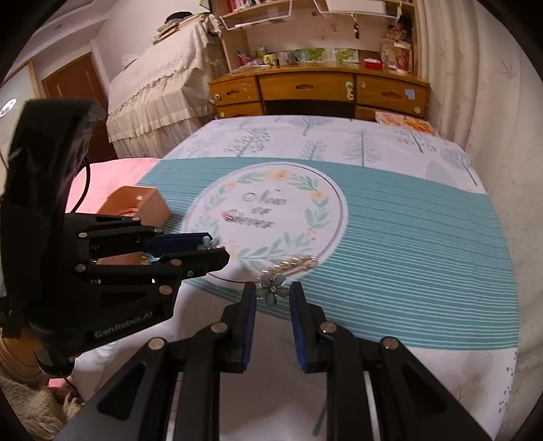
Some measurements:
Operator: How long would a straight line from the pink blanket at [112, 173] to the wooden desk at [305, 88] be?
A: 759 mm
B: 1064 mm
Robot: B
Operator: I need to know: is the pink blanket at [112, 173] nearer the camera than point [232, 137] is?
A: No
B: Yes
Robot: A
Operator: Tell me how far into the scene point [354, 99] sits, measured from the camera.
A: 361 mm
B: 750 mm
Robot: B
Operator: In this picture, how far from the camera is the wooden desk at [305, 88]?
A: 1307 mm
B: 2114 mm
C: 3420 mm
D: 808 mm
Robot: D
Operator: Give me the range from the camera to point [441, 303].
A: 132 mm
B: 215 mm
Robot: A
